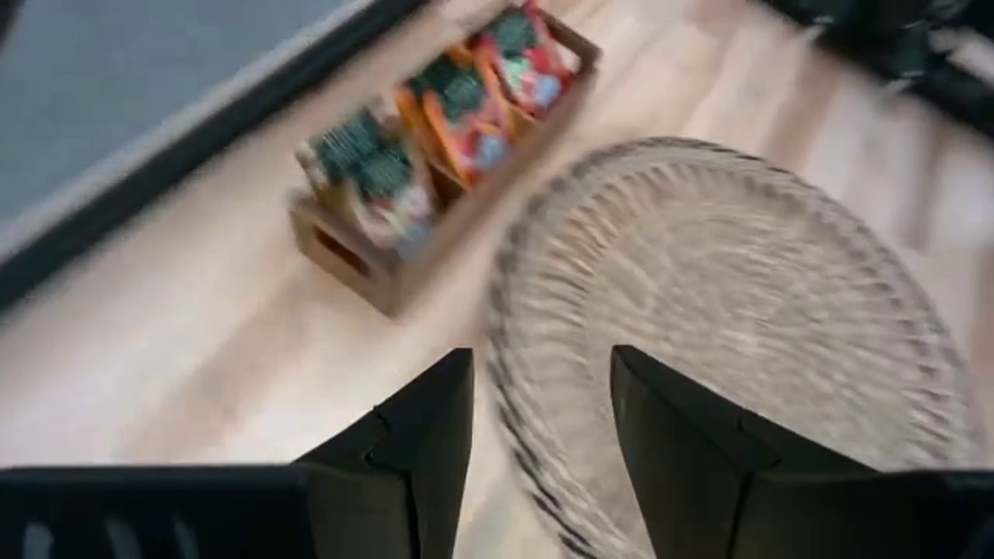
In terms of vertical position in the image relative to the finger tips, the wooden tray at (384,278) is further up.
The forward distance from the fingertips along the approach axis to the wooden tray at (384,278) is 0.18 meters.
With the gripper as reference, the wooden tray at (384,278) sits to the left.
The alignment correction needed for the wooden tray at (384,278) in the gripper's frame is 0.08 meters left and 0.04 meters down.
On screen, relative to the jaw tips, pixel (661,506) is lower.
